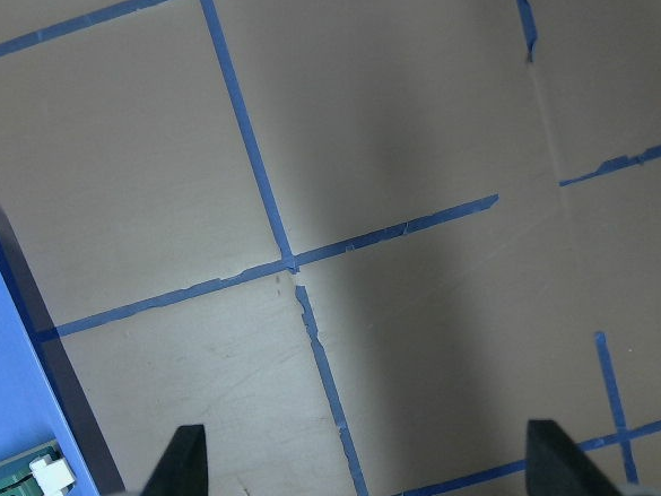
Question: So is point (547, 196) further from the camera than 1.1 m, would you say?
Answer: No.

